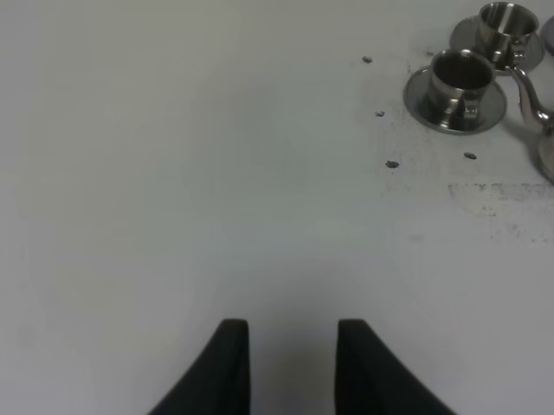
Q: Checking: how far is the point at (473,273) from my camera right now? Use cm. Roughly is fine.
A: 40 centimeters
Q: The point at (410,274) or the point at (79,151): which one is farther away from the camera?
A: the point at (79,151)
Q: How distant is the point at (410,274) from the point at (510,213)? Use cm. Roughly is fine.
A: 11 centimeters
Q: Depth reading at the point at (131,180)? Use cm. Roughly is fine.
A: 45 centimeters
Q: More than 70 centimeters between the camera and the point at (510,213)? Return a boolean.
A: false
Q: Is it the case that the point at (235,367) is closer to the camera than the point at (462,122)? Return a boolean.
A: true
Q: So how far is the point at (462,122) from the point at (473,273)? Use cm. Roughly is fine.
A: 15 centimeters
